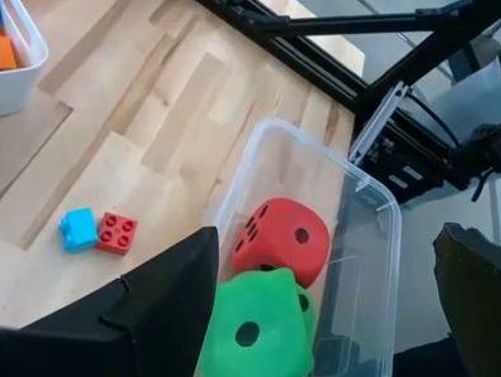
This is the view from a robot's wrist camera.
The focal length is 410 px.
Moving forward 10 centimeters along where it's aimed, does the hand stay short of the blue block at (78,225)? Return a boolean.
true
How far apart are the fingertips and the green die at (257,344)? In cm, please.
20.8 centimeters
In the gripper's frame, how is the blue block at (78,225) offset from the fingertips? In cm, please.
left 19.9 centimeters, down 11.5 centimeters, forward 22.9 centimeters
